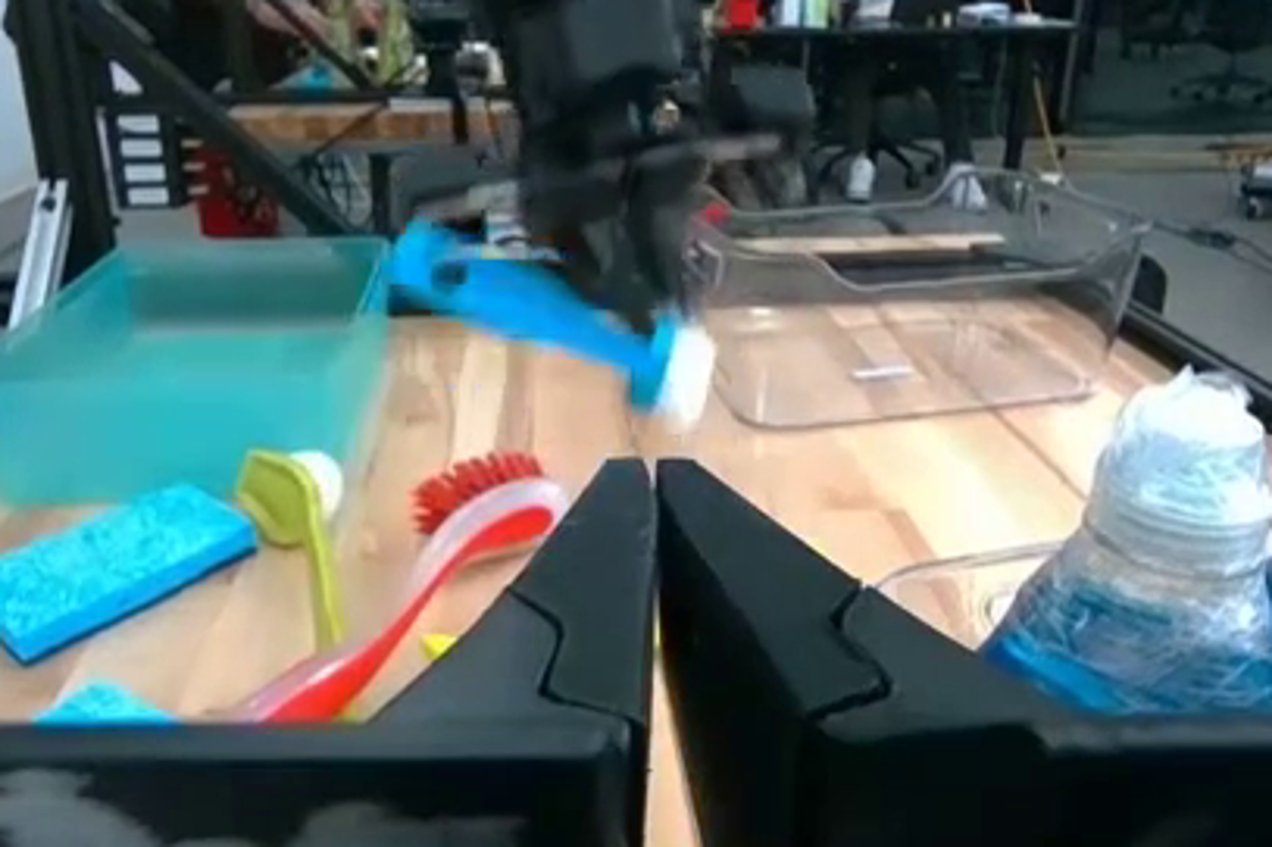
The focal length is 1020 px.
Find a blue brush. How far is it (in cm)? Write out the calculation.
Position in the image: (501, 295)
Edge pixels: (395, 244), (708, 386)
Span in pixels = √((708 − 395)² + (386 − 244)²) = 344 px
Actual span ≈ 14.3 cm
Depth = focal length × actual span ÷ span in pixels = 1020 × 14.3 ÷ 344 = 42.4 cm
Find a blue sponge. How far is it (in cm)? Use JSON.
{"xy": [70, 582], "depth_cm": 40.9}
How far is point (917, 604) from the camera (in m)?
0.413
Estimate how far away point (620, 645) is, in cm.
6.6
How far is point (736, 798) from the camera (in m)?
0.077
